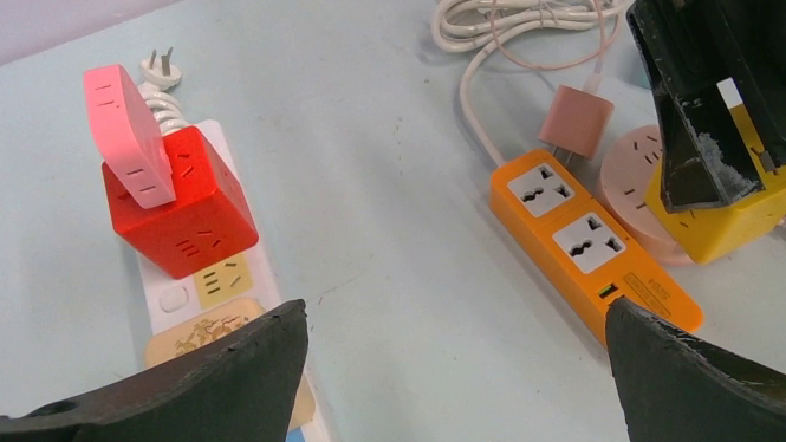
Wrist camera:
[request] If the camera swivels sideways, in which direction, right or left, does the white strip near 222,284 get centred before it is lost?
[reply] left
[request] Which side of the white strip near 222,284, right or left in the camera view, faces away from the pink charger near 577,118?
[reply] left
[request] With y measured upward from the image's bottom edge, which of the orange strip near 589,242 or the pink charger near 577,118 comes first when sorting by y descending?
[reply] the pink charger
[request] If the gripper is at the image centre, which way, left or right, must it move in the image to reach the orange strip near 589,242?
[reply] right
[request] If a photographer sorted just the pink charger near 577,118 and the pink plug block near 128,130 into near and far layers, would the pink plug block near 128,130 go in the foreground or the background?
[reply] the foreground
